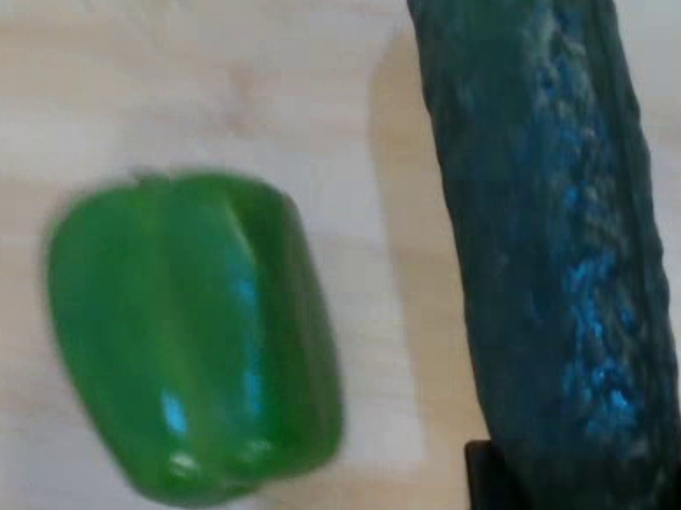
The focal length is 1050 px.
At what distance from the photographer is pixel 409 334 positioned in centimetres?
30.1

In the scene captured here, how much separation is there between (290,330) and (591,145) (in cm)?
12.0

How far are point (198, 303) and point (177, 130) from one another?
0.090 m

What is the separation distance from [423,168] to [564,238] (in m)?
0.154

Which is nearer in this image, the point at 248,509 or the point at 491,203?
the point at 491,203

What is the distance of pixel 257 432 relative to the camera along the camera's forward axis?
9.79 inches

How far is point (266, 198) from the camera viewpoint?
269 millimetres

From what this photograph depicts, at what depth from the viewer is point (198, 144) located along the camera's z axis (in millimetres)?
324

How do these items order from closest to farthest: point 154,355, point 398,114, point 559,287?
point 559,287
point 154,355
point 398,114

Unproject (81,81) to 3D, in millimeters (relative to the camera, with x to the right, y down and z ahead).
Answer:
(-79, -53, 335)

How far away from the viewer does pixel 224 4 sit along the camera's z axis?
0.329 metres

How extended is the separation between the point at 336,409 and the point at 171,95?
0.111m

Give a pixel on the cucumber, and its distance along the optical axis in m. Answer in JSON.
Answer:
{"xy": [557, 285], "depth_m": 0.157}

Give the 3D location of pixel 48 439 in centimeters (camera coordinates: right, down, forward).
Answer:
(-8.7, 5.5, 31.9)

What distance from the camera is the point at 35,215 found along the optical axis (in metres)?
0.331

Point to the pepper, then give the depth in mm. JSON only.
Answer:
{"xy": [191, 339], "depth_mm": 251}

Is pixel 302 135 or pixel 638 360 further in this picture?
pixel 302 135

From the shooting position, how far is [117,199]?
0.858ft

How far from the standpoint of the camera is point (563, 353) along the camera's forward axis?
0.514 feet
